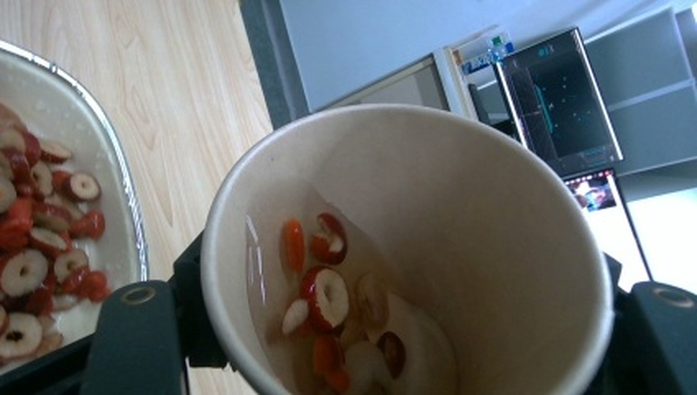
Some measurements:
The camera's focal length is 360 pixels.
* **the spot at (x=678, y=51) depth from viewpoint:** 1.62 meters
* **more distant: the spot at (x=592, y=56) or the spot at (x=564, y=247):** the spot at (x=592, y=56)
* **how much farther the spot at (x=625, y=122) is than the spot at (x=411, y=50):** 0.32 meters
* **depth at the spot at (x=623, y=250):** 1.47 meters
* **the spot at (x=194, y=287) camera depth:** 0.07 meters
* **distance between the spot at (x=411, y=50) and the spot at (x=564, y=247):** 1.49 meters
